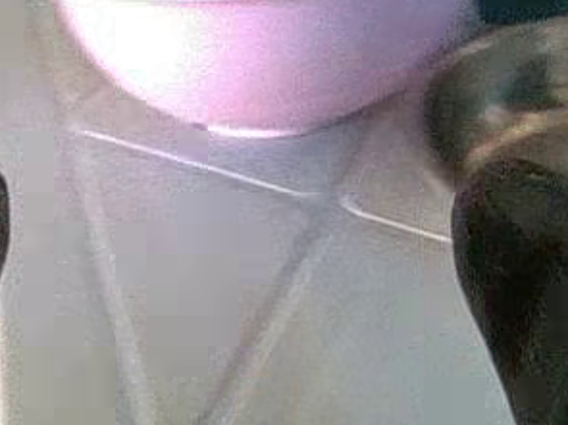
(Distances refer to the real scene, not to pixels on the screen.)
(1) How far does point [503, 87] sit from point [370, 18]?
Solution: 0.050 metres
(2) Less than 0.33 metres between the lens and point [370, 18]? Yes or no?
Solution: yes
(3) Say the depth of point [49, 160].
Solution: 0.247 metres
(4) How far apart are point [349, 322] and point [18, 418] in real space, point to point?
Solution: 0.076 metres
